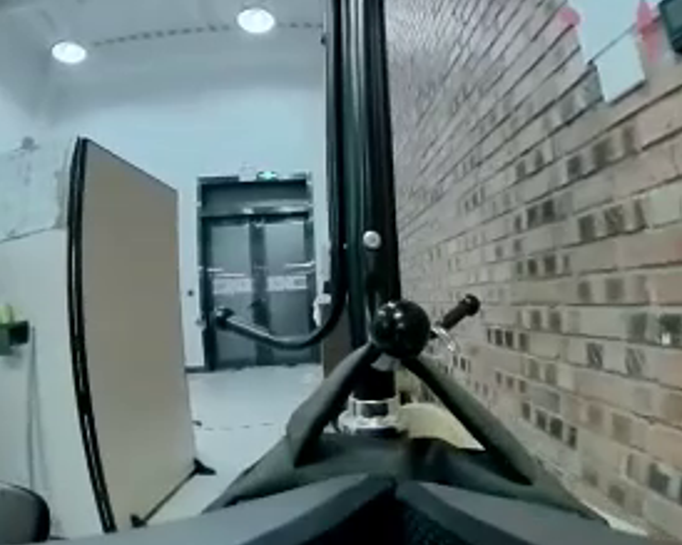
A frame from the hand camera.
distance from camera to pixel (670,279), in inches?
Close to 15.8 inches.
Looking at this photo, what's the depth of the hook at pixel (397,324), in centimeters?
Maybe 12.7 centimeters.
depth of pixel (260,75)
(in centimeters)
Around 527.1 centimeters.
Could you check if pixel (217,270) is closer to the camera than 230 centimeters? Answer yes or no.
no
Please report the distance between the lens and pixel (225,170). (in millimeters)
Pixel (225,170) sits about 5147 millimeters away.
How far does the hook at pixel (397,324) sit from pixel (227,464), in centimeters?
My estimate is 246.3 centimeters.
